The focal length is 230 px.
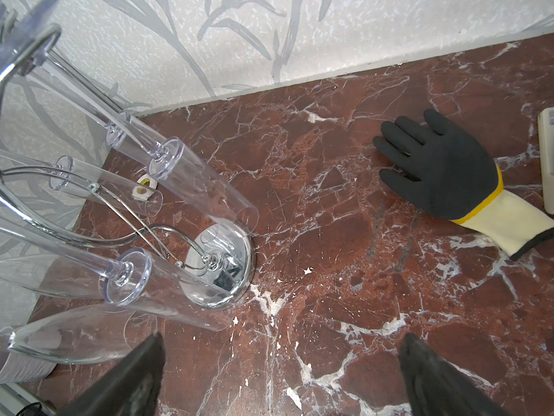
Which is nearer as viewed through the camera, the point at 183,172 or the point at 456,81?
the point at 183,172

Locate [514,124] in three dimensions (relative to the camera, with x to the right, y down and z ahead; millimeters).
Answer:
(346, -114, 338)

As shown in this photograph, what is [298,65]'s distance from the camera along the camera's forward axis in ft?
1.803

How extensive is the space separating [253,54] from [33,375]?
0.786 metres

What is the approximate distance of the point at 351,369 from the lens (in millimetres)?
301

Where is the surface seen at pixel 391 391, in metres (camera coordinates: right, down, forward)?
(0.138, 0.207, 0.278)

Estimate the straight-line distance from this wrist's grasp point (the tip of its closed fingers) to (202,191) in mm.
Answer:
194

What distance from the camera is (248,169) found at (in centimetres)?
50.1

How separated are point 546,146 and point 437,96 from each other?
161mm

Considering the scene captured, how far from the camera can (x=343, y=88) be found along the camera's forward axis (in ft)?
1.593

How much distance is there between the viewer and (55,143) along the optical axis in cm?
68.6

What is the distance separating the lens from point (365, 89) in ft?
1.523

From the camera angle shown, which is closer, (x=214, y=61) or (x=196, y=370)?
(x=196, y=370)

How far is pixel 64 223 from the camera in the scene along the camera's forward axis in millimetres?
709

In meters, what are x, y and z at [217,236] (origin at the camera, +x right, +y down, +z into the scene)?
(-0.112, 0.051, 0.440)

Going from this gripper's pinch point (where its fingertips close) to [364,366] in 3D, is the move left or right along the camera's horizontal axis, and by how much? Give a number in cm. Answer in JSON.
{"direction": "right", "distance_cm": 11.3}

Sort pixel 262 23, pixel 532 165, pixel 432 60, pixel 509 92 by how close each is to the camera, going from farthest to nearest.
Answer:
pixel 262 23 > pixel 432 60 > pixel 509 92 > pixel 532 165

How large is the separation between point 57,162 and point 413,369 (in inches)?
34.45

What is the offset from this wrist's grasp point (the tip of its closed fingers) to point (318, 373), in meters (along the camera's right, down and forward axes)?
(0.056, 0.158, 0.219)

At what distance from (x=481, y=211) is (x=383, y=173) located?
127 millimetres

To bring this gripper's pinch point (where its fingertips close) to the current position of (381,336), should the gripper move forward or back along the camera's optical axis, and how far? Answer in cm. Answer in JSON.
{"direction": "forward", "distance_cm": 20.9}

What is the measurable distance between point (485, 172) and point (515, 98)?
149 mm

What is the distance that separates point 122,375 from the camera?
71 mm

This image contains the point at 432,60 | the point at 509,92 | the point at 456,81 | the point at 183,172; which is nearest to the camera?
the point at 183,172

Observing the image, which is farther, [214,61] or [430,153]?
[214,61]

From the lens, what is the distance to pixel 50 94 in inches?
26.50

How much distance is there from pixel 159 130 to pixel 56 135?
29.8cm
